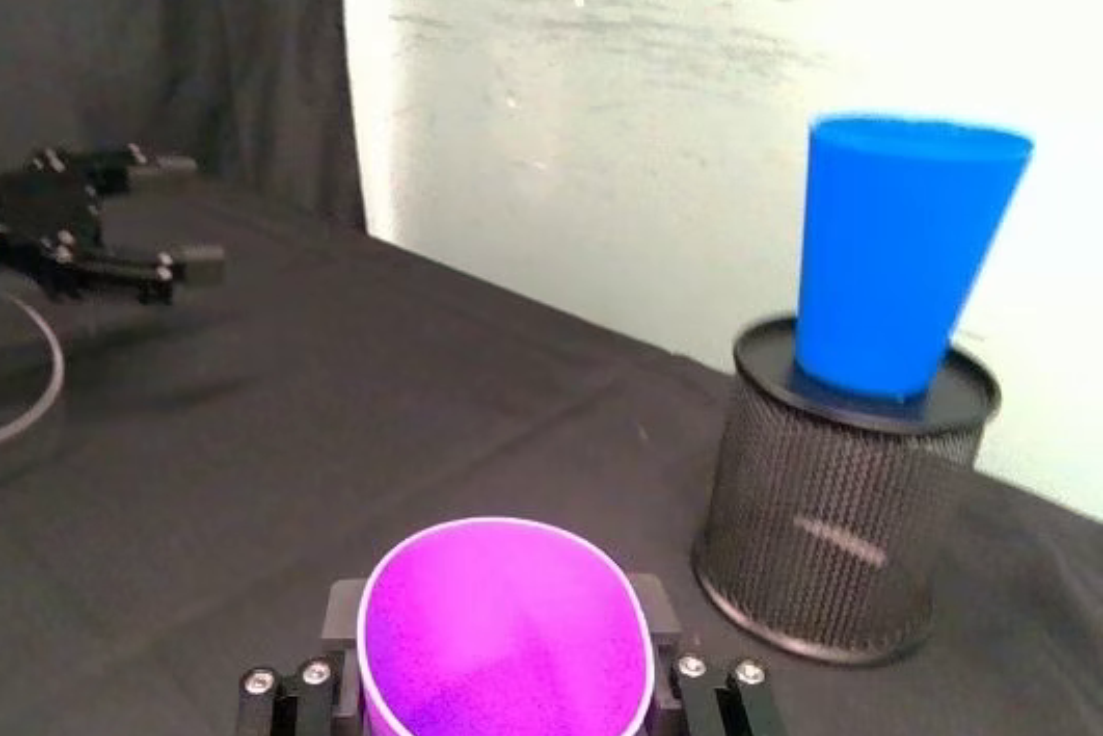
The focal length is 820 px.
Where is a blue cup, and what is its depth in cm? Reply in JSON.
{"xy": [906, 194], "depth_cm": 23.1}
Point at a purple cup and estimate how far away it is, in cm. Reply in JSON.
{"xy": [505, 639], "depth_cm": 16.7}
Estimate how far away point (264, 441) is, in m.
0.412
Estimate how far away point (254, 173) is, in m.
1.021
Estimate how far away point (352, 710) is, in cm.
13.5
